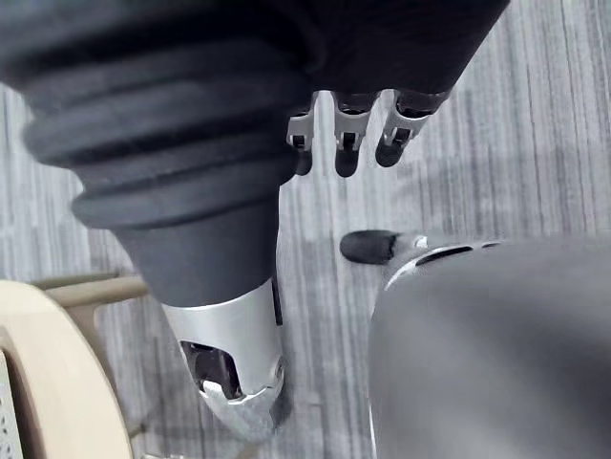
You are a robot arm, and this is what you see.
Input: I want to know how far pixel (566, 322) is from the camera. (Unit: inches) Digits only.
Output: 3.6
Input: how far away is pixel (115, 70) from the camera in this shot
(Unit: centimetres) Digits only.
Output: 4.2
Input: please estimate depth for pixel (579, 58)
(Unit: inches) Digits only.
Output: 19.3
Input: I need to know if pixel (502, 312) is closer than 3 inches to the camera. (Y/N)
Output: N
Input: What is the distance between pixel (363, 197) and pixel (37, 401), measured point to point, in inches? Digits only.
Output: 22.1
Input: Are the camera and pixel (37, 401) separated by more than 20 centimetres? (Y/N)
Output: Y
